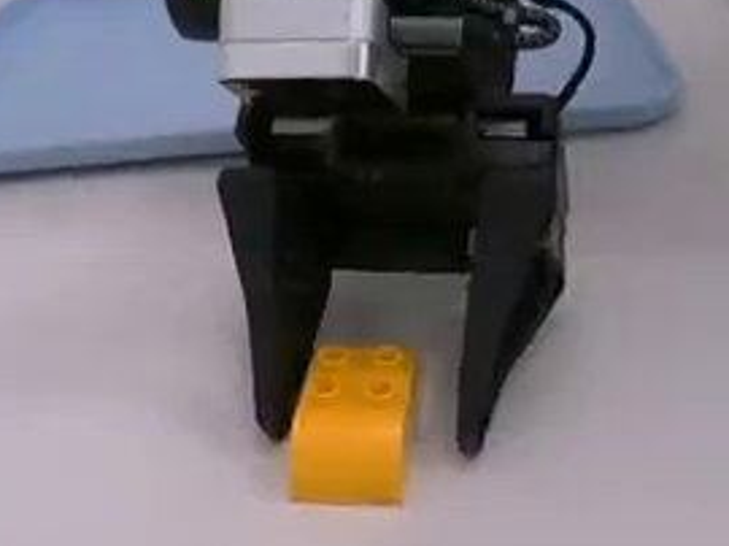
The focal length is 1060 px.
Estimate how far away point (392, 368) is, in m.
0.311
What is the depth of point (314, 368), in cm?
31.4
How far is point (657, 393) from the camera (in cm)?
33.3
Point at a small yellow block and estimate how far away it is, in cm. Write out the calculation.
Pixel: (355, 409)
Endpoints: (344, 505), (358, 346)
Size in the image = sqrt((358 - 344)^2 + (505 - 346)^2) = 160 px
True size: about 4.9 cm
Depth = focal length * true size / size in the image = 1060 * 4.9 / 160 = 32.5 cm
